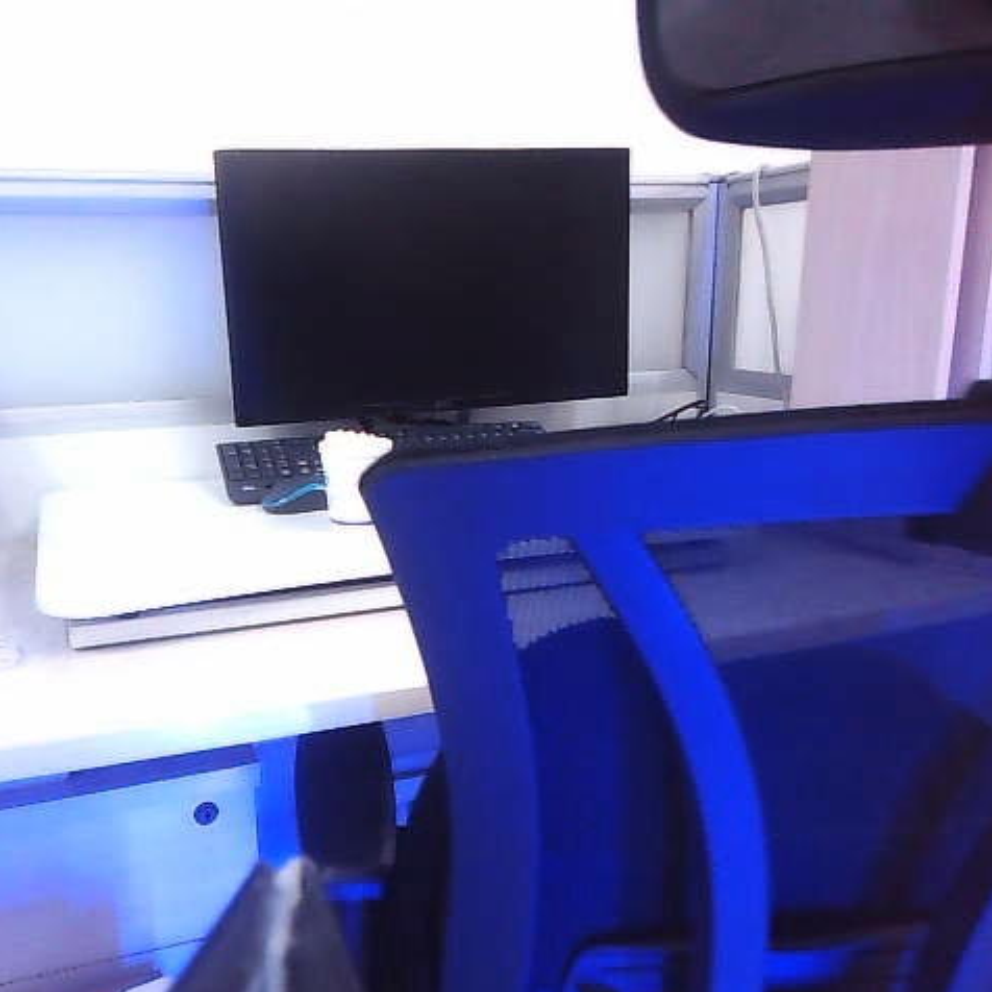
If this photo were cropped to just its right half, would most of the flat white board at (199,551) survive the crop? No
Where, right or left, would the flat white board at (199,551) be in a top-bottom flipped copy of the picture? Left
